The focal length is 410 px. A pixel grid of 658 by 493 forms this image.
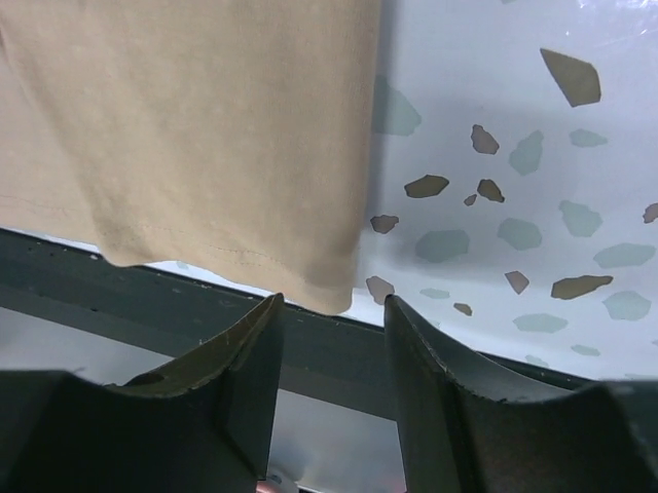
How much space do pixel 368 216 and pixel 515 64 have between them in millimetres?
66

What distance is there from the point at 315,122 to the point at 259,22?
29 millimetres

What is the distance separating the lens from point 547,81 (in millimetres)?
92

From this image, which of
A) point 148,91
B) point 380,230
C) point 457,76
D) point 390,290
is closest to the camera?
point 457,76

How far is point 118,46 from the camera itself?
11.5cm

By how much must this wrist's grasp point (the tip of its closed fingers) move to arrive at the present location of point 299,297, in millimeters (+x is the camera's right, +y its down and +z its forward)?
(-15, 1, 28)

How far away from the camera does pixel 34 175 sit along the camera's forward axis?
17.7cm

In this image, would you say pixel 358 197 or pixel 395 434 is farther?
pixel 395 434

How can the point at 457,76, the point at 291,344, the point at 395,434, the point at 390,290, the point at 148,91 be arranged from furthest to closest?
the point at 395,434
the point at 291,344
the point at 390,290
the point at 148,91
the point at 457,76

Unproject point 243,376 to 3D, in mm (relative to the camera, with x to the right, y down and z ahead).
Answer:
(-19, 26, 84)

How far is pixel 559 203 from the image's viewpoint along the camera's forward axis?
0.12 meters

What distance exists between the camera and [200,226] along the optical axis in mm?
170

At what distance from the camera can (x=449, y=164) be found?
0.12 meters

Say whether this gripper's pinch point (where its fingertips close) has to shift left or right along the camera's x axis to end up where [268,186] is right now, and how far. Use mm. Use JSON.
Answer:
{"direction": "left", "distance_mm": 23}

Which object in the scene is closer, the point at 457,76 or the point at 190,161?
the point at 457,76

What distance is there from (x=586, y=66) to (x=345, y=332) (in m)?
0.15

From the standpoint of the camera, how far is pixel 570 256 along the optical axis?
13.2 centimetres

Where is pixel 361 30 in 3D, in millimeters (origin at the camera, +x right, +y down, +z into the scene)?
(6, -52, 94)

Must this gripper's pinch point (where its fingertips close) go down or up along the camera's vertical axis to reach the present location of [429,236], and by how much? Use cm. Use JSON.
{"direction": "up", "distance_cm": 2.4}

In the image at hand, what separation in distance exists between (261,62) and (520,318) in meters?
0.14

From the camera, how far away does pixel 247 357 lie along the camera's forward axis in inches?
3.45

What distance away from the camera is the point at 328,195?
0.13 m

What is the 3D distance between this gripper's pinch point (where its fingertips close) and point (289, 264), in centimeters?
2.7

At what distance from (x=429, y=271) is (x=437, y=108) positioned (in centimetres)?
7.0

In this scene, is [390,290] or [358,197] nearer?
[358,197]

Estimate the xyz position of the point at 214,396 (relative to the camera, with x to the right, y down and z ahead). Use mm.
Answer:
(-20, 23, 65)

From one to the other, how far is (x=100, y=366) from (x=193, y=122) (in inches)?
12.83
